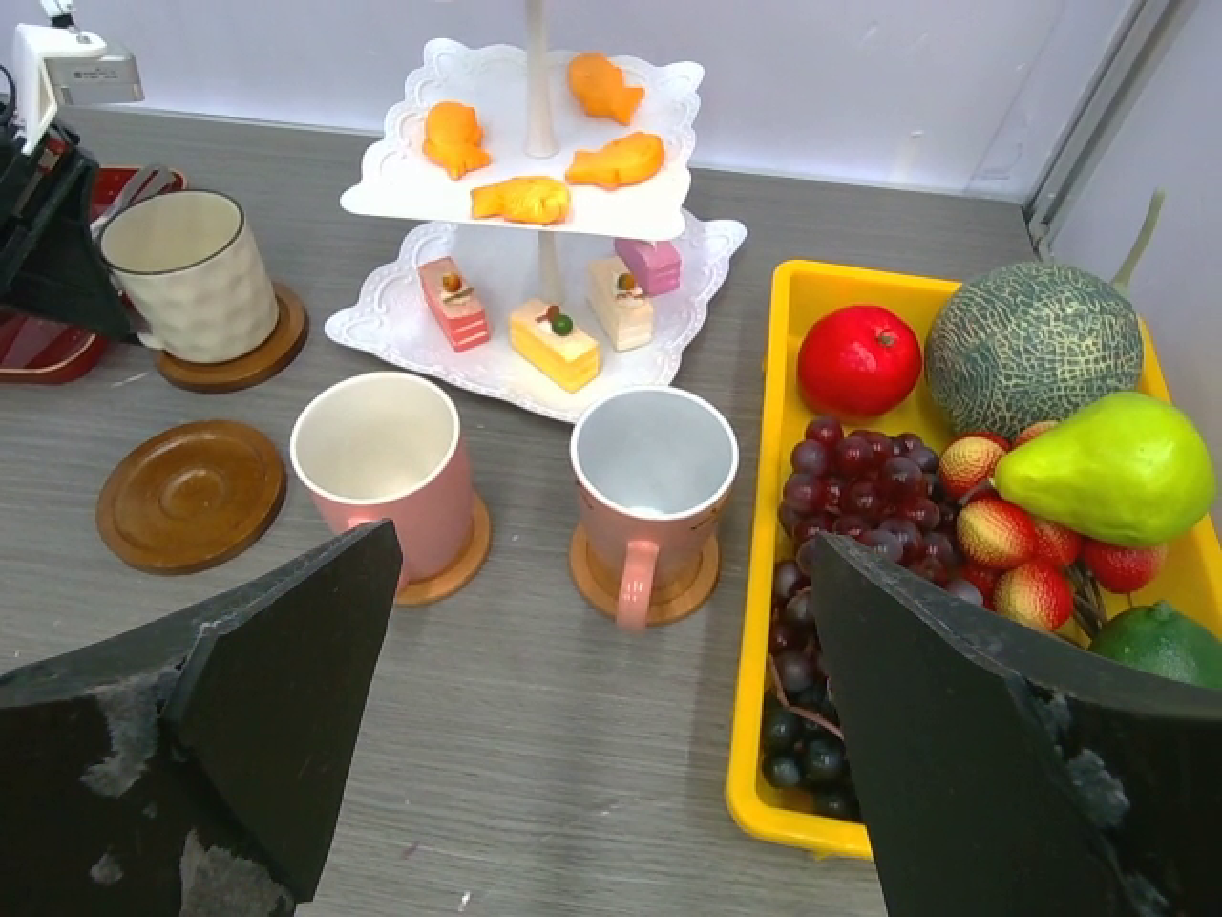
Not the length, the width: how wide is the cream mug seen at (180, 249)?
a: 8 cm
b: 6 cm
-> a
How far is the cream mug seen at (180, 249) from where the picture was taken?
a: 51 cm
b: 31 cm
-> a
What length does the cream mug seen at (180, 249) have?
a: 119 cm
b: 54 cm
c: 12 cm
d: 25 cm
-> c
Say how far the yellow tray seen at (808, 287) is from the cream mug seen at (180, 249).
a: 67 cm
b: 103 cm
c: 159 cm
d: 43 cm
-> d
